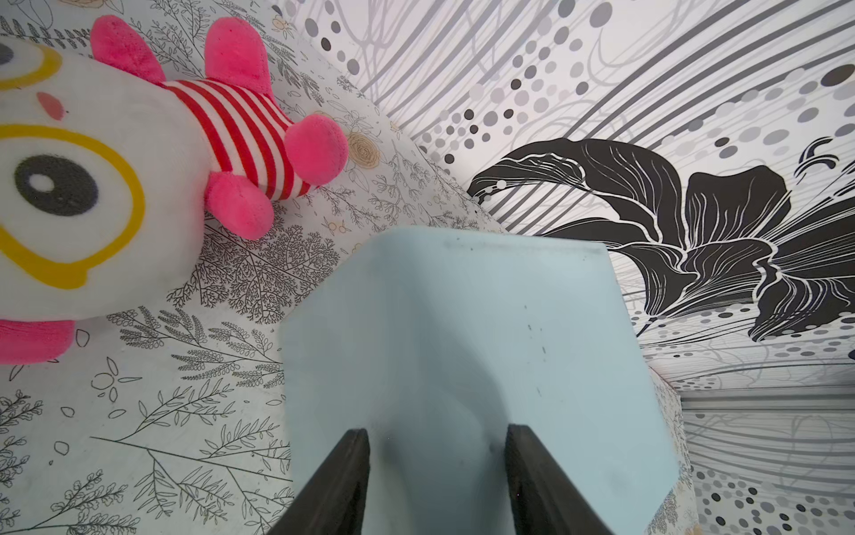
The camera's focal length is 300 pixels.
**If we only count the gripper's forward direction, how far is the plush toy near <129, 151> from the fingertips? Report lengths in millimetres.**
Approx. 78 mm

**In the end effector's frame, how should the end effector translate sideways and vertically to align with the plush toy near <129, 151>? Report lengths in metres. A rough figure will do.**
Left by 0.13 m and up by 0.07 m

